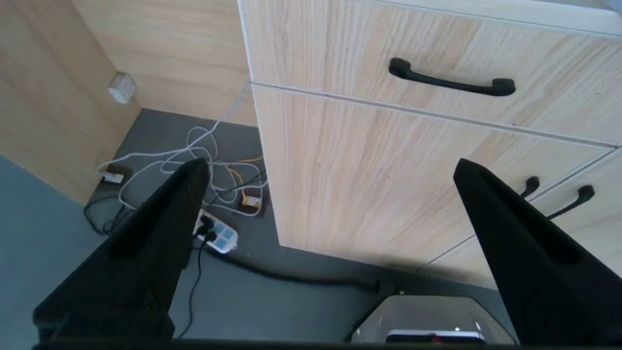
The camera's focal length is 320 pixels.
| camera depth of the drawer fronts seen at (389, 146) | 0.443m |
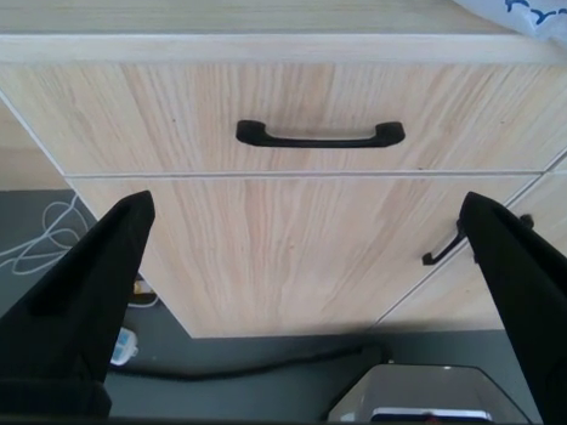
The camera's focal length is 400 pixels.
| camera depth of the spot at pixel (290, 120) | 0.292m |
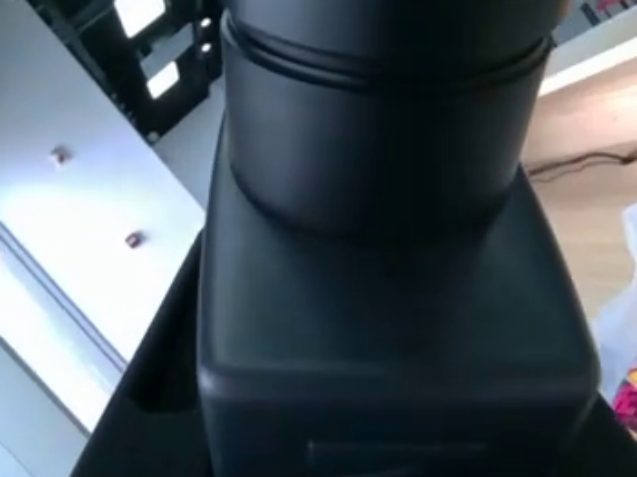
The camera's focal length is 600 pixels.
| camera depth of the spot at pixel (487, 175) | 0.066m |
